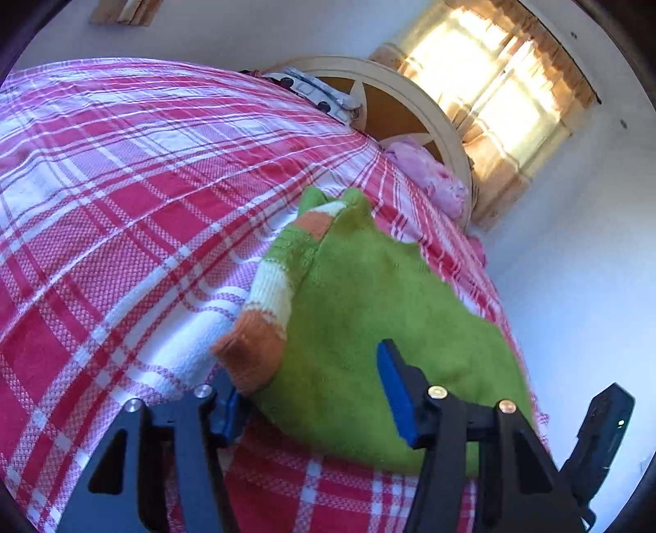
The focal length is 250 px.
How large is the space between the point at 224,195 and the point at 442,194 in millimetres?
1292

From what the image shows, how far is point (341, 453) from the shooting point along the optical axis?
0.316 feet

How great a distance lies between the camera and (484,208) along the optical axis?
155.0 cm

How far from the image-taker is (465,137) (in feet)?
4.401

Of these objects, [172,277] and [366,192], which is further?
[366,192]

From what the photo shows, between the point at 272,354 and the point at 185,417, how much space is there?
39 millimetres

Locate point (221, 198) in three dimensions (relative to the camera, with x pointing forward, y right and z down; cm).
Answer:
(18.6, -8.1, -6.6)

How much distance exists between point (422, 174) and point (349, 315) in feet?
4.267

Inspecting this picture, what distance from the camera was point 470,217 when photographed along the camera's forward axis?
158.3 centimetres

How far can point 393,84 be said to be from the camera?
1247 millimetres

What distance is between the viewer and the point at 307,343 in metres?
0.119

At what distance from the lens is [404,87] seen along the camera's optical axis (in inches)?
48.93

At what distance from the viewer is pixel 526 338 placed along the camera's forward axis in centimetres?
129.1

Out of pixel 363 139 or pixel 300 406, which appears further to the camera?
pixel 363 139

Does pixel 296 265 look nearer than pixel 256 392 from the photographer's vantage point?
No

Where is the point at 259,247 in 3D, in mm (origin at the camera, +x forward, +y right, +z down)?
(186, -46, -25)

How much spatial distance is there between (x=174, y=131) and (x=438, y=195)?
4.218ft

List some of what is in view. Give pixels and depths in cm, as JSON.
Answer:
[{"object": "orange cuff", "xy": [250, 349], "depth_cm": 7.8}]
